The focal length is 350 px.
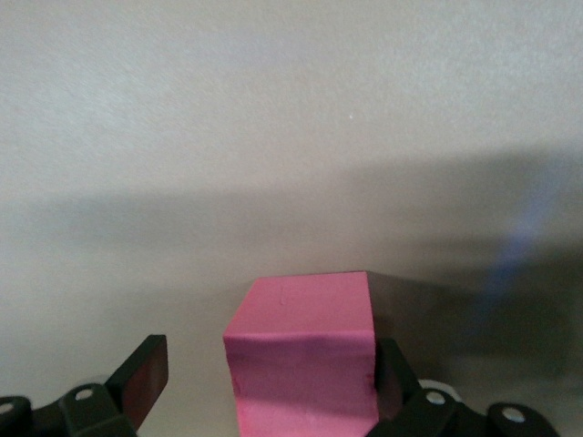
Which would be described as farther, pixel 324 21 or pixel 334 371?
pixel 324 21

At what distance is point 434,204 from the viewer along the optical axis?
17.4 cm

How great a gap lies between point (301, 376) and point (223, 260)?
79mm

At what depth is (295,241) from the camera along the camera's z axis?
0.611ft

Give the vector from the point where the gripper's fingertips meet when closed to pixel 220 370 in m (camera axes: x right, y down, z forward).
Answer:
(-0.034, 0.026, 0.046)

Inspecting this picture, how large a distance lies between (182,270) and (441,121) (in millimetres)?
155

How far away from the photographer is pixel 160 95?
0.575 ft

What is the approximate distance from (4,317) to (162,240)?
0.121 meters

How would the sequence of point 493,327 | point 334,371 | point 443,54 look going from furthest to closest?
point 493,327, point 443,54, point 334,371

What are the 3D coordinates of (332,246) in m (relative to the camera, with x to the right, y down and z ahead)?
(0.020, 0.012, 0.185)

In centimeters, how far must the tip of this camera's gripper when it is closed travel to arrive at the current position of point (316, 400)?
3.2

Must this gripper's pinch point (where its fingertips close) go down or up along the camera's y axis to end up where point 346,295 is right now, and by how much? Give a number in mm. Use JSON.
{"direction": "up", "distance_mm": 29}

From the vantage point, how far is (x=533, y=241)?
0.174 meters

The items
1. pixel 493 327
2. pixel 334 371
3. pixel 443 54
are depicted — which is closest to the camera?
pixel 334 371

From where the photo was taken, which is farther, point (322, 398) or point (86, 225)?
point (86, 225)

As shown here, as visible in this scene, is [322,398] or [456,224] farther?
[456,224]

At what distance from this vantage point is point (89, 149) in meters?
0.186

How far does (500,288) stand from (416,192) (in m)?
0.067

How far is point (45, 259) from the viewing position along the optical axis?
205 mm

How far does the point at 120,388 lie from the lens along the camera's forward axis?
114 millimetres

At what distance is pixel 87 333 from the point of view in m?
0.215

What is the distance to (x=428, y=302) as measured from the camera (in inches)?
7.36

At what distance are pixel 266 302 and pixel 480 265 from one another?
0.361 ft

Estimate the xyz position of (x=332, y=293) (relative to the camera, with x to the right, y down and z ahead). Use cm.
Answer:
(1.7, 3.3, 16.4)

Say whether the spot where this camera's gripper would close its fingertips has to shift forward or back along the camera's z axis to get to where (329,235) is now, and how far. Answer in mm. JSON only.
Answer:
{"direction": "forward", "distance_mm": 19}

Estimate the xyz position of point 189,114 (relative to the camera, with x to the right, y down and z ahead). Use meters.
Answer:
(-0.053, -0.054, 0.176)

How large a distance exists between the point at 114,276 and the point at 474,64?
21.6 centimetres
